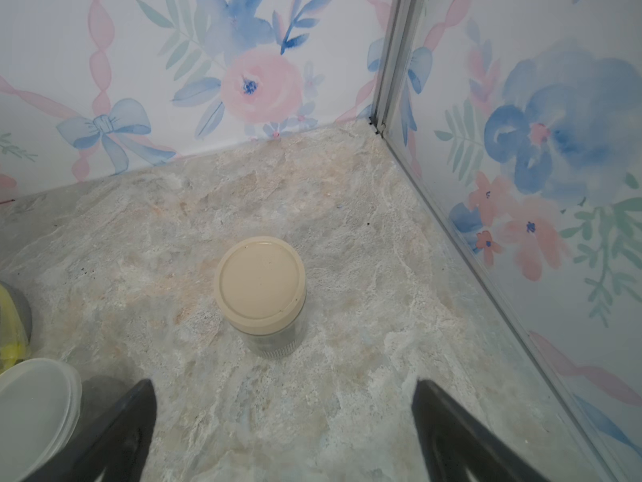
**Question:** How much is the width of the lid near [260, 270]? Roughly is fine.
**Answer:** Around 8 cm across.

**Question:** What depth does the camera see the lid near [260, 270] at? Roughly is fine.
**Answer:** About 24 cm.

